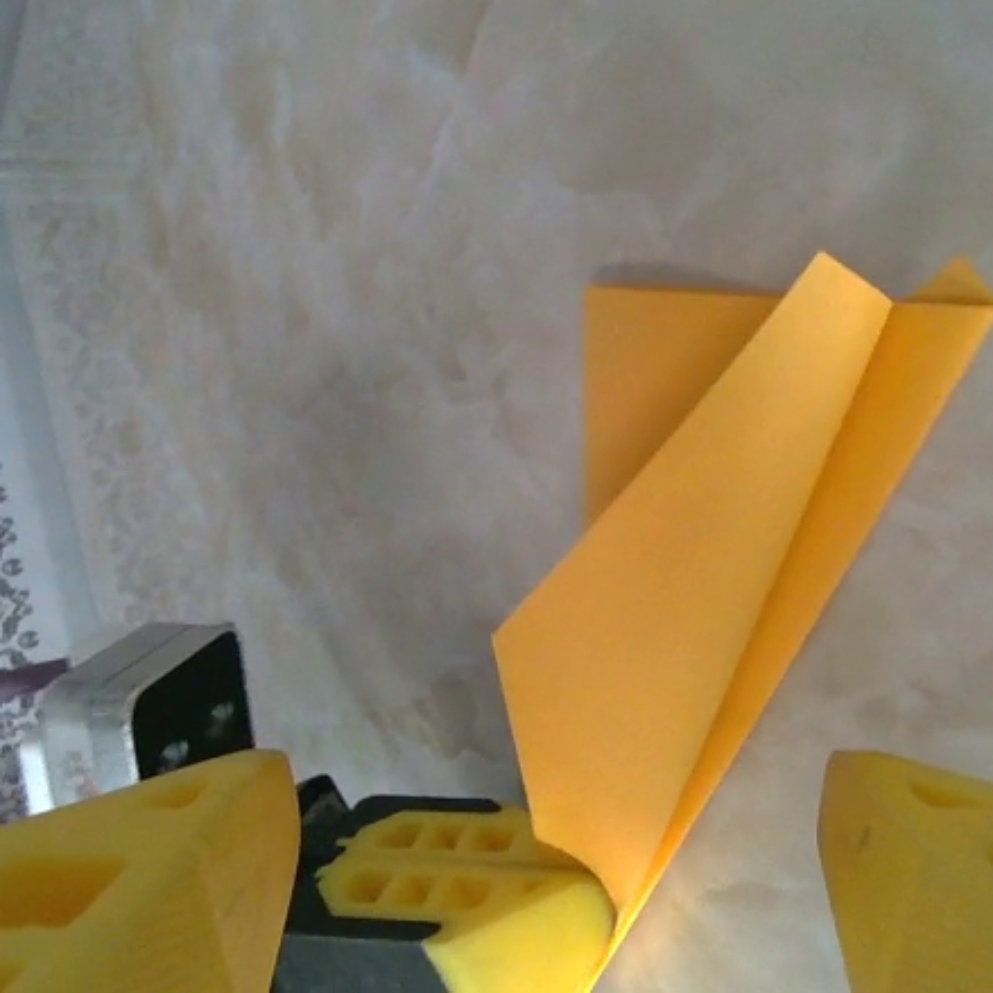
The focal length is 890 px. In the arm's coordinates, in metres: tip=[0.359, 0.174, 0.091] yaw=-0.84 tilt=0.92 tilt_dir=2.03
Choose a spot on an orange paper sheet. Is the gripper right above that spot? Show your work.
Orange paper sheet: pixel (758, 421)
Spot straight below the gripper: (950, 605)
Gap right in the image ≈ -0.028 m
Gap up in the image ≈ 0.028 m
Image right, in the arm's axes = (cos(yaw), sin(yaw)) = (cos(-0.84), sin(-0.84)) = (0.667, -0.745)
Image up, in the arm's axes = (-sin(yaw), cos(yaw)) = (0.745, 0.667)
Move = gap right × image right + gap up × image up = -0.028 × (0.667, -0.745) + 0.028 × (0.745, 0.667) = (0.002, 0.040) m
New position = tip + move = (0.359, 0.174) + (0.002, 0.040) = (0.361, 0.214) m
Length of the move = √(0.002² + 0.040²) = 0.040 m
Lined up (within 0.02 m)? 0.040 ≥ 0.02, so no
